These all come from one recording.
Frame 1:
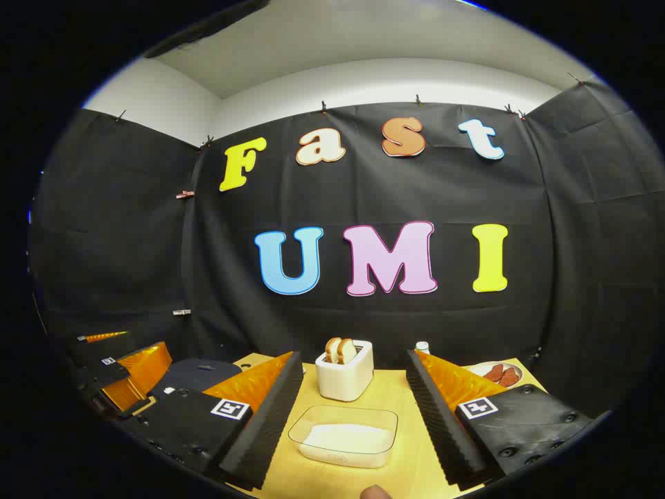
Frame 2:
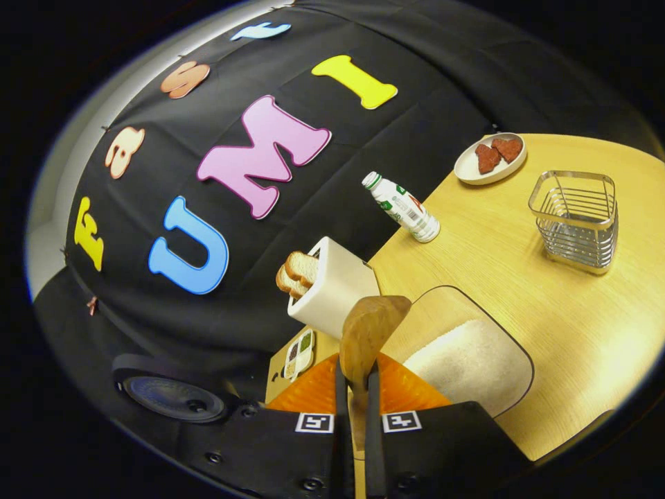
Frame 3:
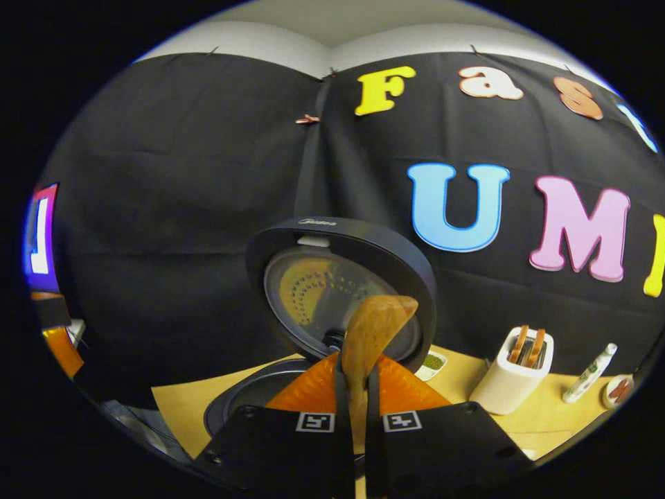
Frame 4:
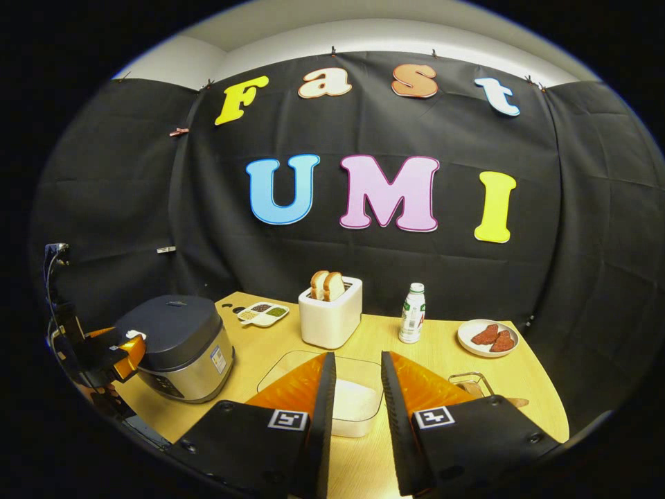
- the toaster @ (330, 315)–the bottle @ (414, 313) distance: 22.5 centimeters.
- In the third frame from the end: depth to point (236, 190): 62.3 centimeters.
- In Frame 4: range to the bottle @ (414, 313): 54.0 centimeters.
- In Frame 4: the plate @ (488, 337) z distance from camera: 49.1 centimeters.
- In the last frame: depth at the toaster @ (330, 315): 52.4 centimeters.
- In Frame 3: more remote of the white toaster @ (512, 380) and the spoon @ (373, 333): The white toaster.
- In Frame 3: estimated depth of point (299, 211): 83.5 centimeters.
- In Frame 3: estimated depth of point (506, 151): 45.4 centimeters.
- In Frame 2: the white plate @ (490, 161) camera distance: 37.7 centimeters.
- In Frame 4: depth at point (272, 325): 66.8 centimeters.
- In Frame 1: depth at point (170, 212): 89.2 centimeters.
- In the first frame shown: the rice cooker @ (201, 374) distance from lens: 36.3 centimeters.
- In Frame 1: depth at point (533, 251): 67.4 centimeters.
